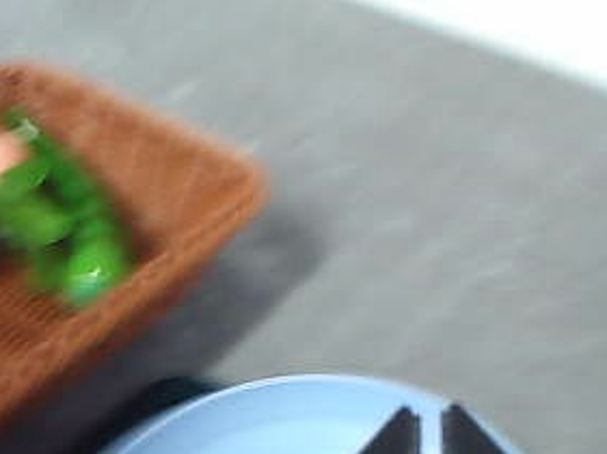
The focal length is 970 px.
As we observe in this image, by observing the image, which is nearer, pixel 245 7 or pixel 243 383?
pixel 243 383

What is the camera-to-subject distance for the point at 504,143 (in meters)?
0.608

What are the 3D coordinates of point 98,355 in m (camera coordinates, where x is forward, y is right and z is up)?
(0.443, -0.089, -0.056)

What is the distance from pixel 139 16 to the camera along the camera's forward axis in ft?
2.385

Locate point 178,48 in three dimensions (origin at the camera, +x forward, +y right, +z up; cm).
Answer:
(69.5, -8.7, 12.5)

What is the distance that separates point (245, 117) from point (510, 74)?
191 mm

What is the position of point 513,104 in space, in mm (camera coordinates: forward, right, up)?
(641, 140, 82)

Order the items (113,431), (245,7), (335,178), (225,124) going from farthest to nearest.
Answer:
(245,7) → (225,124) → (335,178) → (113,431)

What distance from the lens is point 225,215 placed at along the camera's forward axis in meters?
0.459

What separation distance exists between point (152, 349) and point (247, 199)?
0.276ft

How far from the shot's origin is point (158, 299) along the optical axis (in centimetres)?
45.2

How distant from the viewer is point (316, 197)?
22.29 inches

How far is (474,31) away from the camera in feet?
2.298

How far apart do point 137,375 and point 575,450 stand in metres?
0.204

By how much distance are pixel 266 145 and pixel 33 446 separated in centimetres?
23.9

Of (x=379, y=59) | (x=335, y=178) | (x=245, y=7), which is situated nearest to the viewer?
(x=335, y=178)

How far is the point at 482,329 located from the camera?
0.485 meters

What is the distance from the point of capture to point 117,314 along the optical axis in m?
0.415

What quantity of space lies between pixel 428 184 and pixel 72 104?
20.4cm

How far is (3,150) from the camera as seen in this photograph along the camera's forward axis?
0.512m

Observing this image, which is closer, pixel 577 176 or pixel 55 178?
pixel 55 178

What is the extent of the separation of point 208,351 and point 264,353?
2.7 cm
